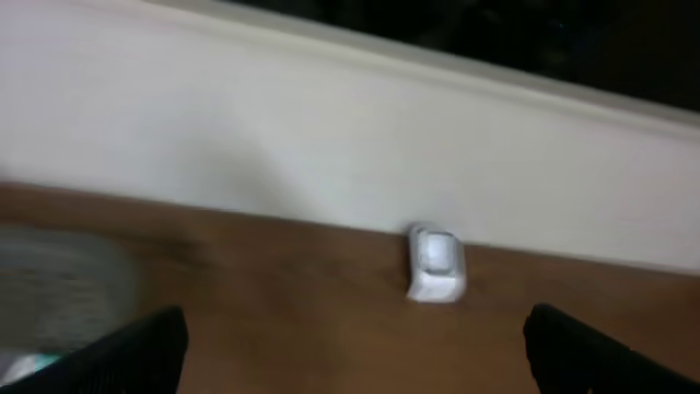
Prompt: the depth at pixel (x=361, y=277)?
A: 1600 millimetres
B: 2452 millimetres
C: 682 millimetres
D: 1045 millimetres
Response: C: 682 millimetres

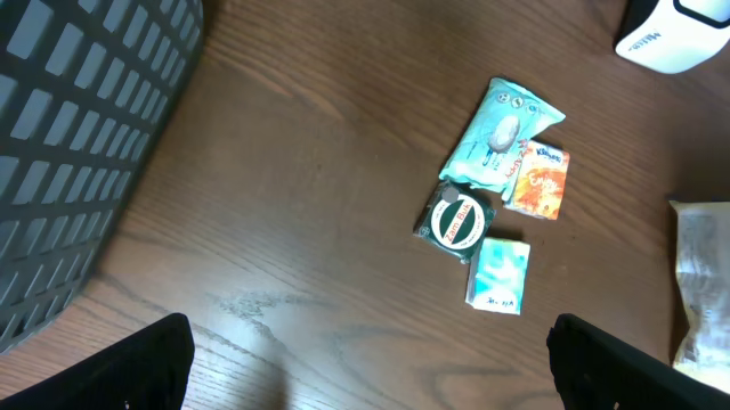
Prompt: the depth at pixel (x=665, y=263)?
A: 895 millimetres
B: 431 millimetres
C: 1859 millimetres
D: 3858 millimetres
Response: B: 431 millimetres

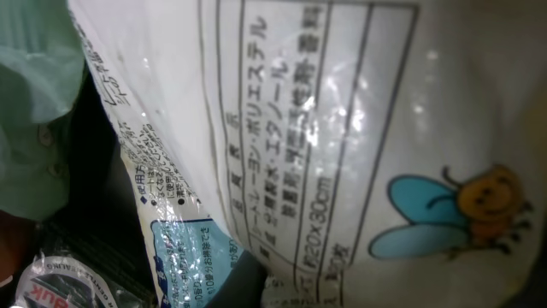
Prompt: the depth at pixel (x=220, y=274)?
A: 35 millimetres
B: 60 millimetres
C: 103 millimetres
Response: C: 103 millimetres

